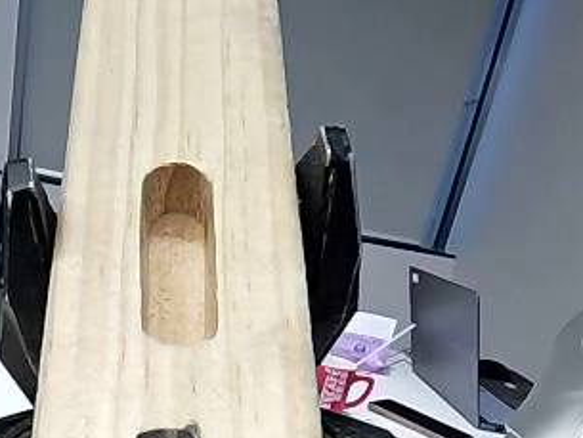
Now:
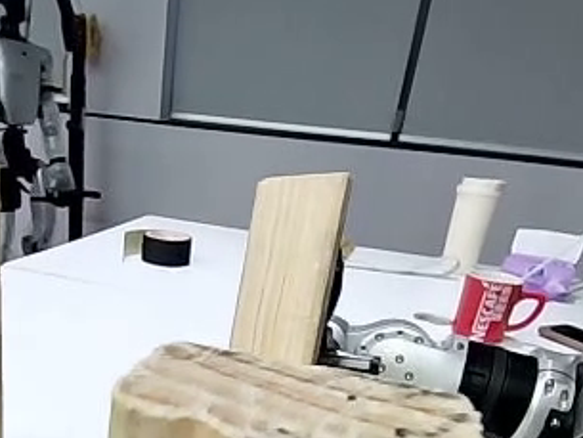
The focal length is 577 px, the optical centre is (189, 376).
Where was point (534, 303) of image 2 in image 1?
[365, 384]
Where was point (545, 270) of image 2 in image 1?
[368, 347]
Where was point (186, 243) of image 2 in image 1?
hidden
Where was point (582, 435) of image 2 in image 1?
out of view
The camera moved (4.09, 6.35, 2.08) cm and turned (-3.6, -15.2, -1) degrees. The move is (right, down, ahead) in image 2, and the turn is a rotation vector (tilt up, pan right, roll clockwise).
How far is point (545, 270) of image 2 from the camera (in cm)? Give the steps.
Match in image 1: (368, 347)
Lens distortion: small
Without the rotation = (368, 347) rotated by (3.6, 15.2, 1) degrees = (558, 309)
Disparity in y = 309 - 270 = 39 px
Pixels from centre = 309 - 376 = -67 px
Depth = (focal length · move down - pixels from centre · move ahead) / disparity = (577 · 6.35 - (-67) · 2.08) / 39 = (3663.95 - (-139.36)) / 39 = 3803.31 / 39 = 97.5 cm
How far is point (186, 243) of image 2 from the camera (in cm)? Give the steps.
Match in image 1: hidden, so can't triangulate
Depth by eye ≈ 101.7 cm
